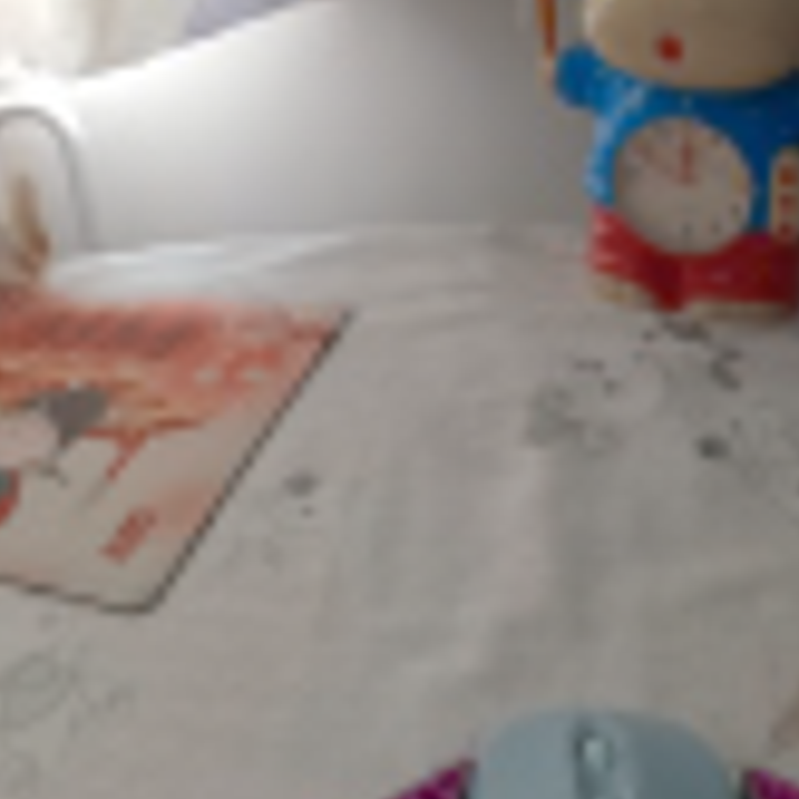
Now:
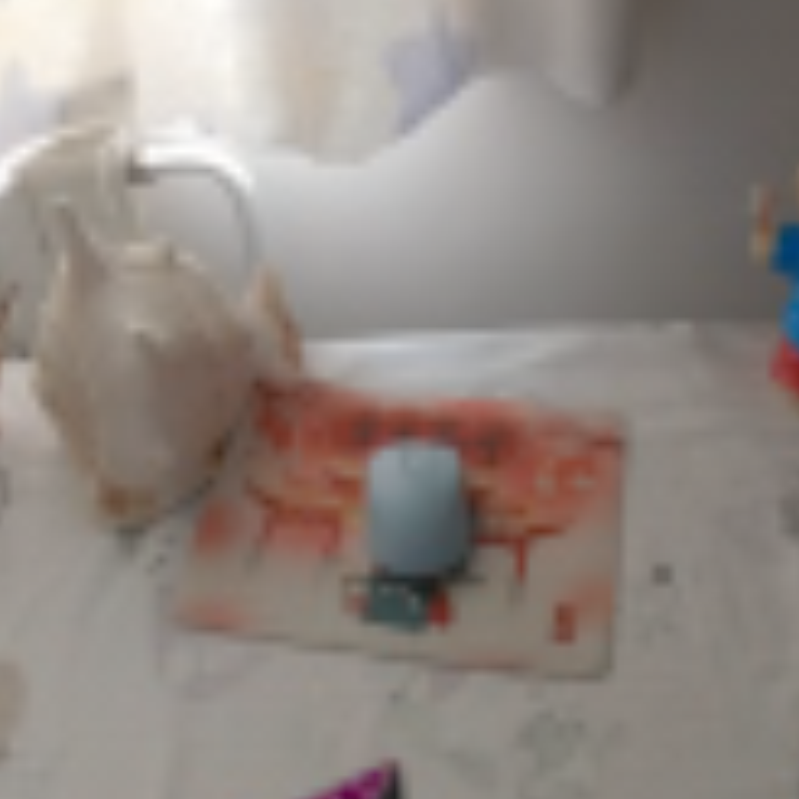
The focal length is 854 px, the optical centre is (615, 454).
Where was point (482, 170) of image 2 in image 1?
[325, 114]
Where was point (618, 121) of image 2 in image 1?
[474, 44]
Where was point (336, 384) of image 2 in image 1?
[54, 288]
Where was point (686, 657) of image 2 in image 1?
[276, 598]
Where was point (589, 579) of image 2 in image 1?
[193, 483]
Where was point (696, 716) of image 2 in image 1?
[249, 691]
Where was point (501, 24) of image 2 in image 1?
out of view
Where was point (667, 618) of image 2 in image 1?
[275, 541]
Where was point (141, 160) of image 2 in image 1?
out of view
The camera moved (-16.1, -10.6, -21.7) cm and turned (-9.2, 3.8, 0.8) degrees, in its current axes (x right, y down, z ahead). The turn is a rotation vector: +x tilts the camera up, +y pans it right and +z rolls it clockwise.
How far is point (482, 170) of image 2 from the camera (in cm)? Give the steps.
Same point in image 1: (325, 114)
Lens distortion: too large to triangulate
Depth ~ 79.9 cm
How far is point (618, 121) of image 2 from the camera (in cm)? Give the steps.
Same point in image 1: (474, 44)
Lens distortion: too large to triangulate
Depth ~ 77.3 cm
